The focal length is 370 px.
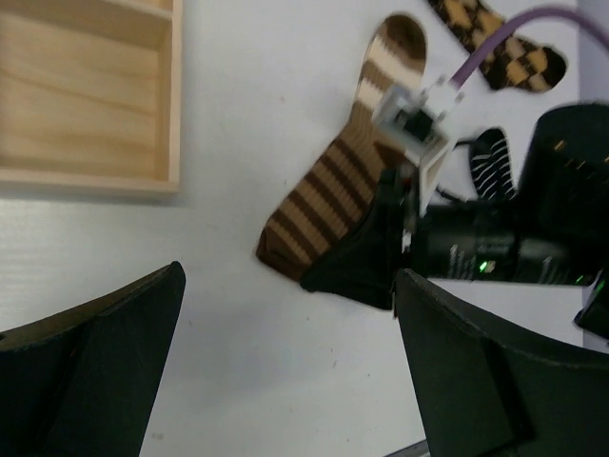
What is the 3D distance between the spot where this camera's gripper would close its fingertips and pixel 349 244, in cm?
14.0

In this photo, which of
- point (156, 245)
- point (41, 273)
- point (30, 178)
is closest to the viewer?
point (30, 178)

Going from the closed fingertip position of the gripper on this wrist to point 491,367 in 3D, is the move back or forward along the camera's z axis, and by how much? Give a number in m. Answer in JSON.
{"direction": "back", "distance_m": 0.075}

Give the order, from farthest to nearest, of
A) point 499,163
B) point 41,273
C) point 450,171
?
point 499,163 → point 450,171 → point 41,273

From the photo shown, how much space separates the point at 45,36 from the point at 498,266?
1.078 feet

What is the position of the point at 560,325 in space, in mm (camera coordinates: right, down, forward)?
(425, 155, 607)

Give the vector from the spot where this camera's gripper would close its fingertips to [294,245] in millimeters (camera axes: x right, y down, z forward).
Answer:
(-2, -5, 184)

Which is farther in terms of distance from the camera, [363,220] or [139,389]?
[363,220]

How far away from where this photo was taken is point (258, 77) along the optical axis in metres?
0.322

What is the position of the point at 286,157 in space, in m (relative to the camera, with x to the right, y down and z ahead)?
(-0.015, -0.066, 0.337)

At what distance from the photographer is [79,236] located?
250 millimetres

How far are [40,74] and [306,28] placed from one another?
225 mm

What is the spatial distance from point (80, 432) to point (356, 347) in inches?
12.58

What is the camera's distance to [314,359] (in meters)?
0.349

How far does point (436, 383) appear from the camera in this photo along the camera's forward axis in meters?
0.104

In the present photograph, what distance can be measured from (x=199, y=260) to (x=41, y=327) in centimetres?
21.1

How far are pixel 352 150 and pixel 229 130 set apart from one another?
0.125m

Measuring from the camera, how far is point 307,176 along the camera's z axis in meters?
0.345

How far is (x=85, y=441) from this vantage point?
0.085m

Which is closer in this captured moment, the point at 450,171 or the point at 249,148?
the point at 249,148

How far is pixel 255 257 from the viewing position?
1.044ft

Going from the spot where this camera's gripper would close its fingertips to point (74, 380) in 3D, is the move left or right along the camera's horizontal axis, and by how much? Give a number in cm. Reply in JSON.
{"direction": "left", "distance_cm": 4.3}

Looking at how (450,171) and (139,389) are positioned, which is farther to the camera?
(450,171)

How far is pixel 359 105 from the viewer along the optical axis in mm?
377

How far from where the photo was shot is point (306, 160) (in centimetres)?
34.8

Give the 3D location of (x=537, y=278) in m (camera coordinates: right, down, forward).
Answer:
(0.151, 0.031, 0.238)

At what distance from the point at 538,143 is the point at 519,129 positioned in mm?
416
